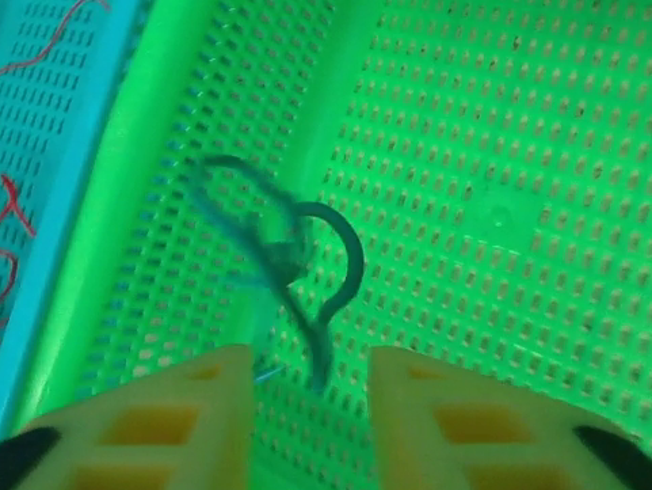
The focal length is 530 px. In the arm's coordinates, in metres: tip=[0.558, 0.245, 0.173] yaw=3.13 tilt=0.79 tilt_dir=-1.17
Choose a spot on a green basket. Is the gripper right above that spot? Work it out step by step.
Green basket: pixel (466, 45)
Going straight down, the gripper lands at: (443, 333)
Offset right in the picture ≈ 0.021 m
Offset up in the picture ≈ 0.129 m
Picture right, in the arm's axes = (cos(yaw), sin(yaw)) = (cos(3.13), sin(3.13)) = (-1.000, 0.012)
Picture up, in the arm's axes = (-sin(yaw), cos(yaw)) = (-0.012, -1.000)
Move = offset right × picture right + offset up × picture up = 0.021 × (-1.000, 0.012) + 0.129 × (-0.012, -1.000) = (-0.023, -0.129) m
Goal = tip + move = (0.558, 0.245) + (-0.023, -0.129) = (0.535, 0.116) m
Length of the move = √((-0.023)² + (-0.129)²) = 0.131 m
Lined up (within 0.02 m)? 0.131 ≥ 0.02, so no
